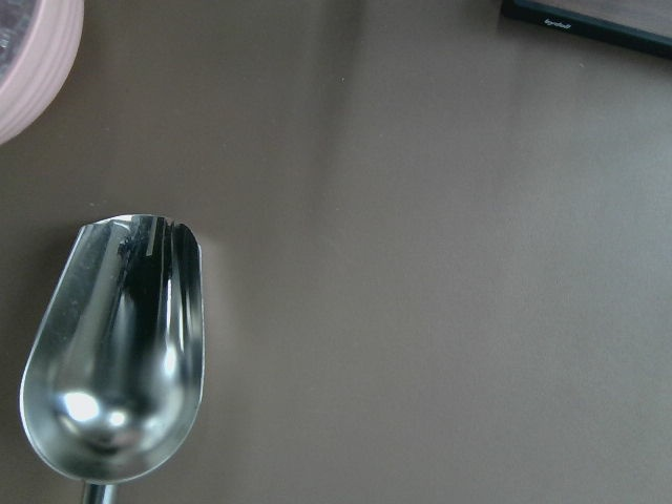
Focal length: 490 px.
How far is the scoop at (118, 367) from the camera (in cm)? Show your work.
Actual span ≈ 14.6 cm
Endpoints: (81, 479), (168, 220)
Span in pixels = √((168 − 81)² + (479 − 220)²) = 273 px
Depth = focal length × actual span / span in pixels = 490 × 14.6 / 273 = 26.2 cm
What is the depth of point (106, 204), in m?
0.298
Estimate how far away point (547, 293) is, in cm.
30.6
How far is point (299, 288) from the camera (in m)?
0.303
